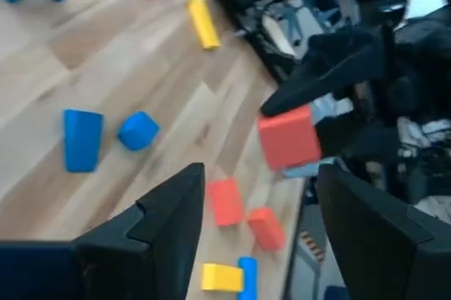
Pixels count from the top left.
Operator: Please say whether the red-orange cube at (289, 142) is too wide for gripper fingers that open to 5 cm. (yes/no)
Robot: No.
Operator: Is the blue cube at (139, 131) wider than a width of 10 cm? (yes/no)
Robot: No.
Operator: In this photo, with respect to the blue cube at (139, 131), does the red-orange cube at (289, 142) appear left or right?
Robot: right
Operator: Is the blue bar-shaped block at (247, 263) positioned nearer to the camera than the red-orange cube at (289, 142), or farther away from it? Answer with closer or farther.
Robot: farther
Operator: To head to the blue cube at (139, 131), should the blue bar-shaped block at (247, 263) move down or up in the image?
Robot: up
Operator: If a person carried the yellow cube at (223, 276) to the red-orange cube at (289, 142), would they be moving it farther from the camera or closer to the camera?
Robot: closer
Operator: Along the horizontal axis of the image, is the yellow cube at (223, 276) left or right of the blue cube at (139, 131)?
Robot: right
